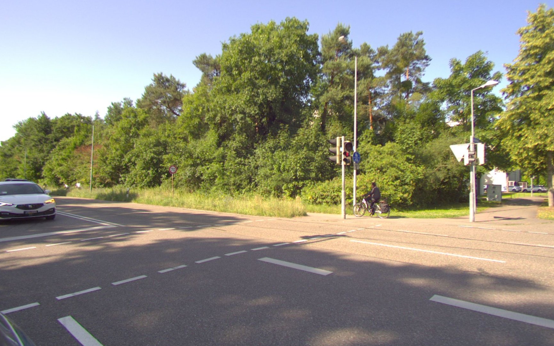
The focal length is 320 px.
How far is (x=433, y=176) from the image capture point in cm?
1991

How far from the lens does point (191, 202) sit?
1890 cm

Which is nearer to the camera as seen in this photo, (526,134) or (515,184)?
(526,134)

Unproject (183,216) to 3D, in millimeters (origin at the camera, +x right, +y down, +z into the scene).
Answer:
(-4186, 1912, 14082)

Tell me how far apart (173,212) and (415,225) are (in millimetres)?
11354

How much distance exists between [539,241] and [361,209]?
7259 mm

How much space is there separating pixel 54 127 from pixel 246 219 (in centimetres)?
6945

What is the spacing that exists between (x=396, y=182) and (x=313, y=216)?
6.18 meters

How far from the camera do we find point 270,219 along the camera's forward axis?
13739mm

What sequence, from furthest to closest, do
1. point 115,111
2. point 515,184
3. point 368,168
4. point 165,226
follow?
point 515,184
point 115,111
point 368,168
point 165,226

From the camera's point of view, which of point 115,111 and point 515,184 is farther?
point 515,184

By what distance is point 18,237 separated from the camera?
8.21 m

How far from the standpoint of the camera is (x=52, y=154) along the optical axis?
189 ft

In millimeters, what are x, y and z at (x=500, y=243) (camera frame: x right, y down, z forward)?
(5726, 1758, 8327)

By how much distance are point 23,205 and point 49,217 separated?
1.12m

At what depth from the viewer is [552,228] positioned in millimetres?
11720

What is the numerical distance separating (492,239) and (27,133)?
92558 millimetres

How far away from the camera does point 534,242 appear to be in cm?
840

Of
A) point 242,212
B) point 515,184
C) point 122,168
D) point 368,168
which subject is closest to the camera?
point 242,212

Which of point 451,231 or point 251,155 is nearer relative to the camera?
point 451,231

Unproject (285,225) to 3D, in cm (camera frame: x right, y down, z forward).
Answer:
(31, 183, 1136)

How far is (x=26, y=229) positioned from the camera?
31.1 ft

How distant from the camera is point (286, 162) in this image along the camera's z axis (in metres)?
21.8
